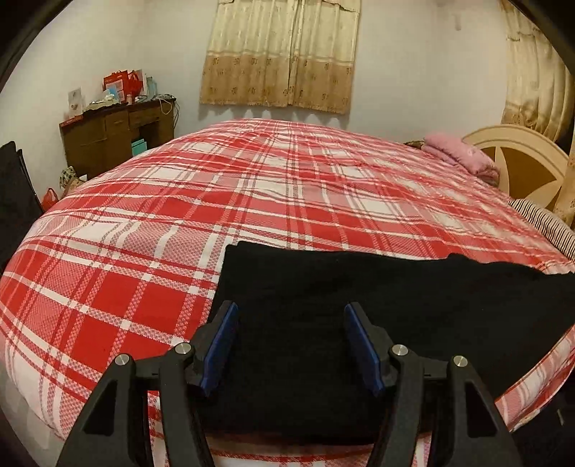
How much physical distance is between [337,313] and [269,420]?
7.6 centimetres

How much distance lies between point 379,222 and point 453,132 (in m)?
2.148

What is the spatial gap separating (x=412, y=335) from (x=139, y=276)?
7.50 inches

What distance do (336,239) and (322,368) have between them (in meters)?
0.142

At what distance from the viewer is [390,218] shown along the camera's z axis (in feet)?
0.940

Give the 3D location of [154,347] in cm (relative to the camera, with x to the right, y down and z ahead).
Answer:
(-7.6, 5.6, 9.9)

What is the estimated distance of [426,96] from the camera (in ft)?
5.377

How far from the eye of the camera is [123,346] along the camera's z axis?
0.092 meters

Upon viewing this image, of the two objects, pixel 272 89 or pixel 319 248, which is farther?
pixel 272 89

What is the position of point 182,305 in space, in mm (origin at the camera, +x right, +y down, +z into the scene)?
(-68, 36, 125)

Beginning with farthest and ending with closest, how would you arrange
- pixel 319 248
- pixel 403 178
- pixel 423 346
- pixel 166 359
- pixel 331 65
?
pixel 331 65, pixel 403 178, pixel 319 248, pixel 423 346, pixel 166 359

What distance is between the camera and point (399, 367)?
6.5 centimetres

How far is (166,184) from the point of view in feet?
0.808

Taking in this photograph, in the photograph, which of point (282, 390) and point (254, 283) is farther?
point (254, 283)

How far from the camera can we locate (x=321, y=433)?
2.85 inches

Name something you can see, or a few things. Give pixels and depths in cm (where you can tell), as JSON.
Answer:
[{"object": "folded pink blanket", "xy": [460, 155], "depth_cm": 99.4}, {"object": "black chair", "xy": [14, 201]}, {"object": "cream headboard", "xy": [521, 158]}, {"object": "brown desk", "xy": [115, 140], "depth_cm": 106.3}]

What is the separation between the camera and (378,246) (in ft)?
0.734

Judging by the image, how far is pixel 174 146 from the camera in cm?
39.7
